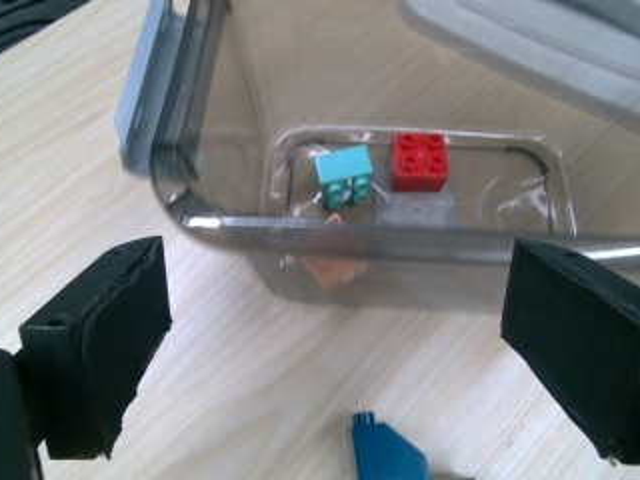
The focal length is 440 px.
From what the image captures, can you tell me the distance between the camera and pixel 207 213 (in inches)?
5.43

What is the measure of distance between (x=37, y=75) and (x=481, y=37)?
1.146 ft

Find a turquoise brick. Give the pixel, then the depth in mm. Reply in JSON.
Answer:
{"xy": [347, 175], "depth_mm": 255}

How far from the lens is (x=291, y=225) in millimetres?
137

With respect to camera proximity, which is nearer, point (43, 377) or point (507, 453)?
point (43, 377)

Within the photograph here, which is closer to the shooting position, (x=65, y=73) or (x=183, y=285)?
(x=183, y=285)

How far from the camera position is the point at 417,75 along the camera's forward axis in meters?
0.331

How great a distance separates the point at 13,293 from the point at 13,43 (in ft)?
4.280

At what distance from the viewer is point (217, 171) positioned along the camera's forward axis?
18.9cm

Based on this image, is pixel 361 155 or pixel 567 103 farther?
pixel 567 103

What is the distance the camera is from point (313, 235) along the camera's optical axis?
0.447 feet

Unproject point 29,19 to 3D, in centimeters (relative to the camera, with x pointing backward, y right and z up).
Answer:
(-123.1, -86.1, 65.5)

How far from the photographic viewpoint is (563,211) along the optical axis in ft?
0.932

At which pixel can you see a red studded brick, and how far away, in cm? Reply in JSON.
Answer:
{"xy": [421, 161], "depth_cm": 27.2}

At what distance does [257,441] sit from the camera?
0.747 ft

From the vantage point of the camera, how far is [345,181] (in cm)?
25.7

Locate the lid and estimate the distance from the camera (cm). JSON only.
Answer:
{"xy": [575, 61], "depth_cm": 32.2}

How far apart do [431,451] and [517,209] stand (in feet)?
0.514

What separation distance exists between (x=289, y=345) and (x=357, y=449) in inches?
2.76

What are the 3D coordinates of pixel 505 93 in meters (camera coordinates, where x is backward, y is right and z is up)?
(-0.325, 0.135, 0.108)
